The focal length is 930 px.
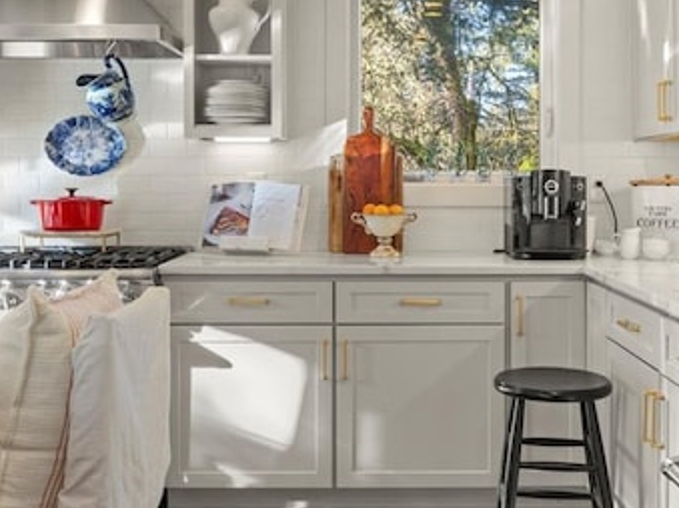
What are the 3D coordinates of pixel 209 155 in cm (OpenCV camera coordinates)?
(-53, -41, 384)

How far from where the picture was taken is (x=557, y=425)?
324 cm

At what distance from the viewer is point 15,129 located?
388cm

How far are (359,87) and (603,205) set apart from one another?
1123mm

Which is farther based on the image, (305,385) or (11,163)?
(11,163)

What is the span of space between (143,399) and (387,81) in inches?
98.9

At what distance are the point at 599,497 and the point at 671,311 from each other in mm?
699

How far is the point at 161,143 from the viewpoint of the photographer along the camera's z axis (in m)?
3.85

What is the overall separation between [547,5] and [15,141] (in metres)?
2.28

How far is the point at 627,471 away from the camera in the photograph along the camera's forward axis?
2803 millimetres

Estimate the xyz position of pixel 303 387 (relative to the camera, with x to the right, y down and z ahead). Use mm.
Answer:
(-122, 456, 3256)

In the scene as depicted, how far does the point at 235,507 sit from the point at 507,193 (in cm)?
161

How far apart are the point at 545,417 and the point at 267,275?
1.08 m

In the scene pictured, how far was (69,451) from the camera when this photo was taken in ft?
4.91

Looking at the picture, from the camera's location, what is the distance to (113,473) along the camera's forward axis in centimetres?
151

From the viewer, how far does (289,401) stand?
10.7 ft

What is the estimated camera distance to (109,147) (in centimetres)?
383

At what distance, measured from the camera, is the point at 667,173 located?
12.2ft

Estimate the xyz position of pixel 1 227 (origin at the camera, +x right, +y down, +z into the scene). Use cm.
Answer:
(-139, -11, 390)

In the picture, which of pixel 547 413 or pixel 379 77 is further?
pixel 379 77
